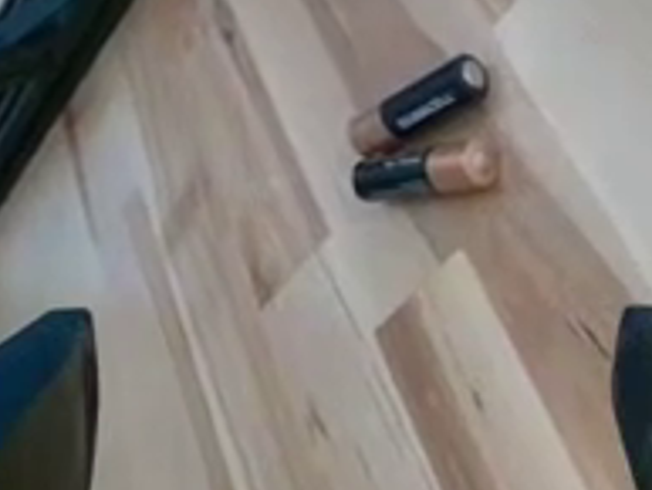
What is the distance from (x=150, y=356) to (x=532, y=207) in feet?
0.647

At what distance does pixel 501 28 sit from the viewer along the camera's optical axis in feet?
1.057

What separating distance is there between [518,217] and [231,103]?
153 mm

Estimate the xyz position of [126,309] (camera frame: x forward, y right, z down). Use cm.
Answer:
(46.4, -8.5, 2.7)

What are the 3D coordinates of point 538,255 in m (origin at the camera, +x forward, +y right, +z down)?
(0.302, 0.057, 0.002)

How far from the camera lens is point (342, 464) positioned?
0.351 m

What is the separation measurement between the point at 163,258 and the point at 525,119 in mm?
186

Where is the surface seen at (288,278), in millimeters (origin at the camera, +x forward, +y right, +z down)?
(383, -13, 11)

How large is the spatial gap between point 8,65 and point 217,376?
0.192 m

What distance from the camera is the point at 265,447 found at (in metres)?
0.382

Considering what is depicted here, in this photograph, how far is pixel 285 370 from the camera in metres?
0.379

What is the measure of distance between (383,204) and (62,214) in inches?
8.71

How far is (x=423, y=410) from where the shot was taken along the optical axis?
1.079 ft

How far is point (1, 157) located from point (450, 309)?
31.1cm

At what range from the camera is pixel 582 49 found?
0.299m

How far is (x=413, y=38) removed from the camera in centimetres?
34.9

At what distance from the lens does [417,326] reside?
33.4 centimetres

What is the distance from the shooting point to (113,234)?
1.574 feet
